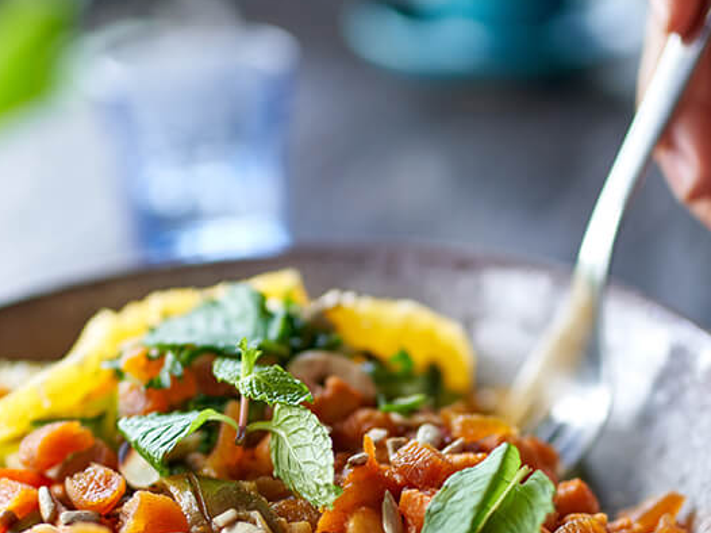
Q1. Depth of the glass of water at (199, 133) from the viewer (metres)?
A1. approximately 0.690 metres

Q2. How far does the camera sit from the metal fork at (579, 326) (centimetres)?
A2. approximately 44.4 centimetres

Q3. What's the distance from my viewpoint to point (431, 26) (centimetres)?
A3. approximately 87.3 centimetres

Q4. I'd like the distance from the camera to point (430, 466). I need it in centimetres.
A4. approximately 36.8 centimetres

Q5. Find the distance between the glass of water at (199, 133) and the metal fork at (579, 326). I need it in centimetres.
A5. approximately 29.3 centimetres

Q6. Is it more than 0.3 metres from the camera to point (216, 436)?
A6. yep

